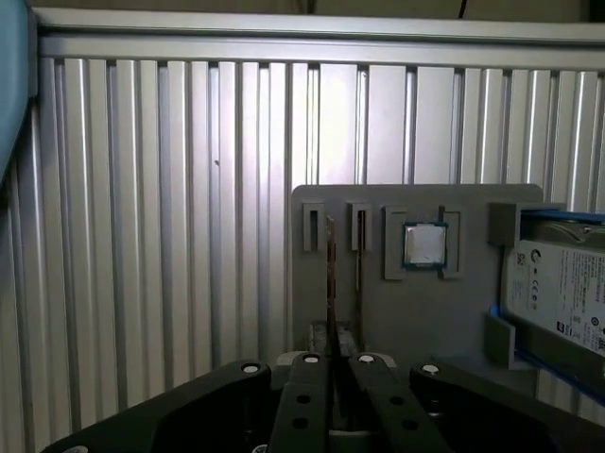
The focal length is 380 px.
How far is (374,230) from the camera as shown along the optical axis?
293 mm

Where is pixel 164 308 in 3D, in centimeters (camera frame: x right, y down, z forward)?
(-11.5, 6.4, 30.8)

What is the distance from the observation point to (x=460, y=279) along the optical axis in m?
0.303

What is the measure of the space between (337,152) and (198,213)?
0.123 metres

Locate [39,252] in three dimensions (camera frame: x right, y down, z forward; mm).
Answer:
(-214, 17, 300)

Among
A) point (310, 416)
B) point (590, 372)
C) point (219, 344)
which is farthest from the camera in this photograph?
point (219, 344)

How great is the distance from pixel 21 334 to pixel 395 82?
0.371 meters

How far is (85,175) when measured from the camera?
0.968ft

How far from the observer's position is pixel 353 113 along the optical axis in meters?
0.298

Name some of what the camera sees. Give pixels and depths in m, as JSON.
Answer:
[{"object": "grey holder", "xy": [416, 312], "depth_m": 0.305}]

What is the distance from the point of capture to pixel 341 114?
29.7 cm

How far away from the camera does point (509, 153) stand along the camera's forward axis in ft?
0.998

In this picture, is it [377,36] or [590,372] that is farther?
[377,36]

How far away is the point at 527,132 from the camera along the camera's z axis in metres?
0.304

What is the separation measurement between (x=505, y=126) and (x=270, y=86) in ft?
0.636

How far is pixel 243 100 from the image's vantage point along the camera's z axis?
294 mm

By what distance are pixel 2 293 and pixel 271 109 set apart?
0.874 ft
